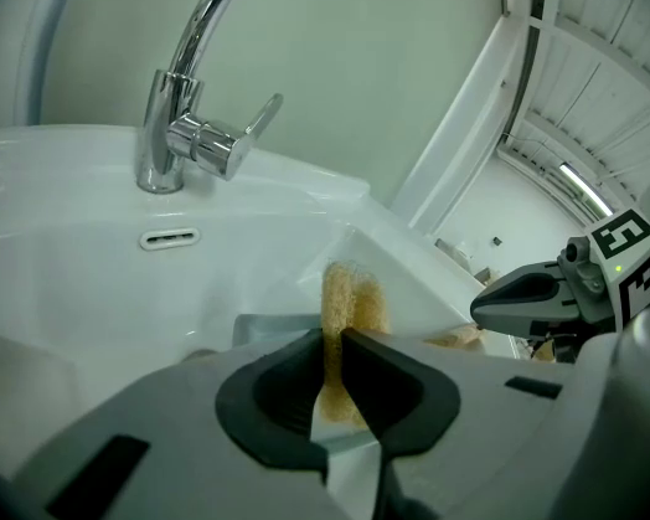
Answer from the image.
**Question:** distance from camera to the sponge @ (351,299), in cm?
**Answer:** 11.7 cm

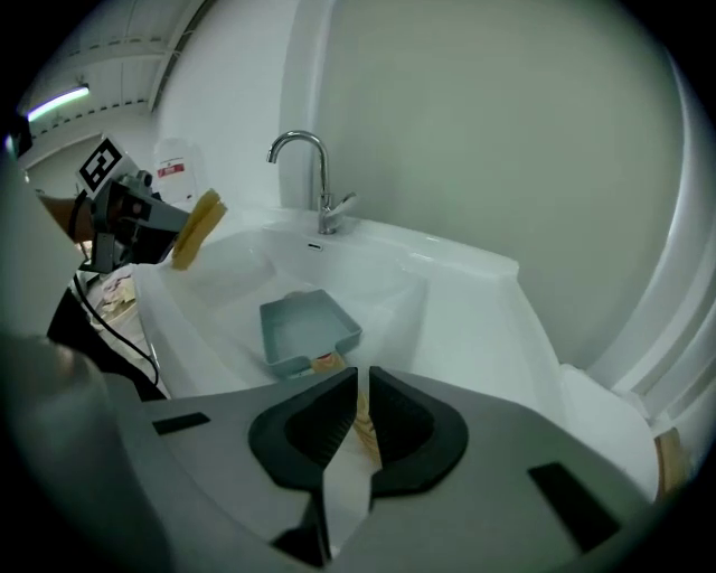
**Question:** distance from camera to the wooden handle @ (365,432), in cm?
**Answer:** 12.1 cm

